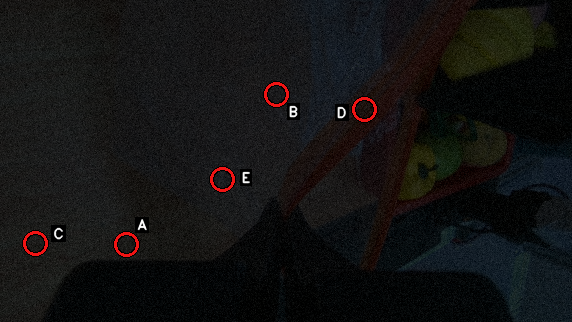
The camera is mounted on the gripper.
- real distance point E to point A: 12.0 cm
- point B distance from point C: 27.8 cm
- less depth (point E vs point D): Point D
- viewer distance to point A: 31.3 cm
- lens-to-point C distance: 27.3 cm
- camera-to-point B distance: 35.4 cm
